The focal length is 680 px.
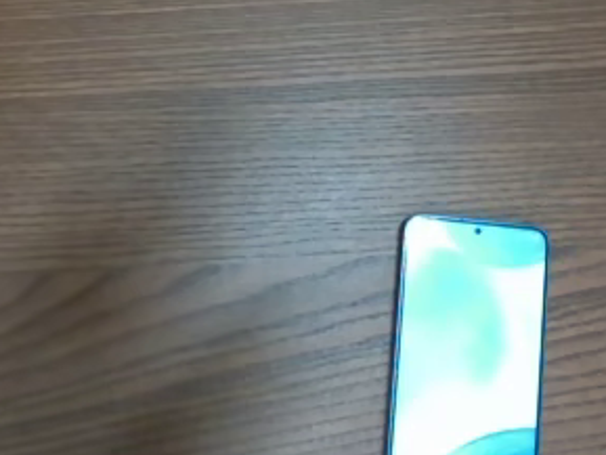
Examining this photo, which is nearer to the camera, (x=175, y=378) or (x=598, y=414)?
(x=175, y=378)

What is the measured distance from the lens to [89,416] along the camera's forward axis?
13.12 inches

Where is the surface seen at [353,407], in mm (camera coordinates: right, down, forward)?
(25, 91, 351)

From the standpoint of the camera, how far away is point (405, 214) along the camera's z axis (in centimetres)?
36.2

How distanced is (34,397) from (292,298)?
13.8cm

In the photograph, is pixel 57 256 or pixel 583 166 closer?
pixel 57 256

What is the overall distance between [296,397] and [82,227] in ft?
0.454

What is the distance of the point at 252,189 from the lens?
13.88 inches

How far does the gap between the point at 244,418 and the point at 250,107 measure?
15.9 cm

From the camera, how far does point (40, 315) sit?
1.095 feet

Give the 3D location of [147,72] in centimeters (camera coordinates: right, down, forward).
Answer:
(-8.2, -8.1, 35.0)

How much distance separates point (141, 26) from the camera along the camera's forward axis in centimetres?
35.1

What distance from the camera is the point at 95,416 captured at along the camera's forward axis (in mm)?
334

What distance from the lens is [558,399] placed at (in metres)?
0.365

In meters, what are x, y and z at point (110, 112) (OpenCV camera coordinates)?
(-0.101, -0.060, 0.346)

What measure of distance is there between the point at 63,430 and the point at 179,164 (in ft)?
0.476

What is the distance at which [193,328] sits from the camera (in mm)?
343

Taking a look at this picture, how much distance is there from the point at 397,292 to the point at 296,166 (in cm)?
8.3

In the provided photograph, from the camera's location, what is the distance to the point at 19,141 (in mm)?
339
